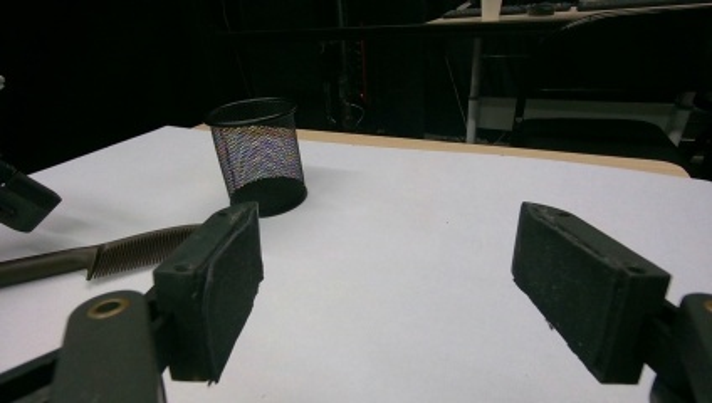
<question>Could you estimate how far the cup near (251, 123) is from the camera?</question>
<answer>~12.4 inches</answer>
<question>Determine the length of the cup near (251, 123).</question>
<answer>~5.0 inches</answer>
<question>How far does the comb near (140, 251) lie from the point of view of this shot?</question>
<answer>~12.5 inches</answer>
<question>How wide do my fingers need to spread to hold the cup near (251, 123)?</question>
<answer>~3.0 inches</answer>
